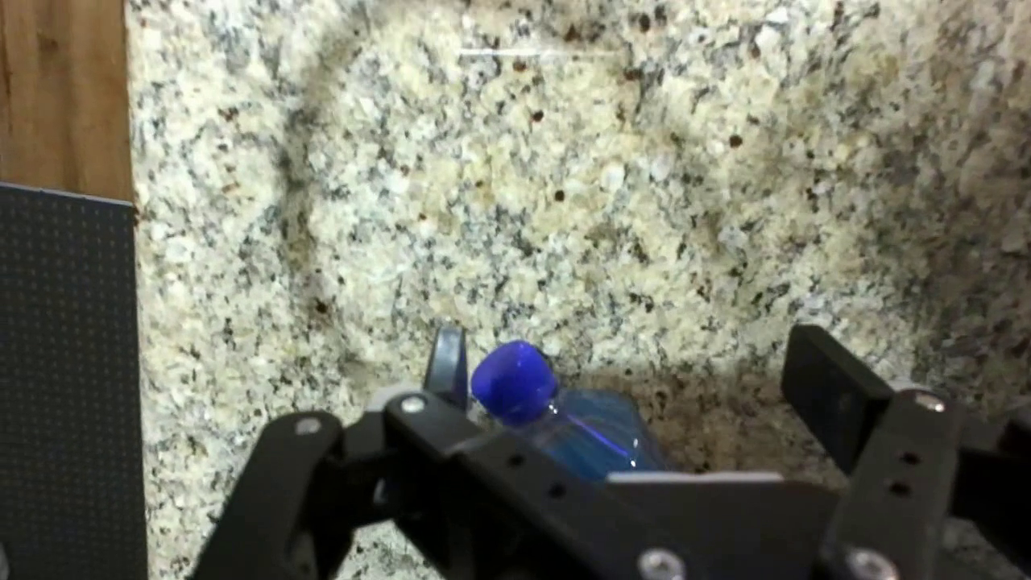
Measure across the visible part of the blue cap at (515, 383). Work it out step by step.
True size: about 3.1 cm
Endpoints: (487, 412), (544, 355)
Apparent size = sqrt((544 - 487)^2 + (412 - 355)^2) = 81 px
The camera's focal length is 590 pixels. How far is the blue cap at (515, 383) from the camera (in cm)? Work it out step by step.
Distance from the camera = focal length * true size / apparent size = 590 * 3.1 / 81 = 22.6 cm
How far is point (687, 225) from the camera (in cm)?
25.2
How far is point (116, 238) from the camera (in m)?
1.002
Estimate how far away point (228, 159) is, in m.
0.239
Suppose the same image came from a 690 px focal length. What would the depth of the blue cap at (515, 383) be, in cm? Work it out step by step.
Distance from the camera = focal length * true size / apparent size = 690 * 3.1 / 81 = 26.4 cm
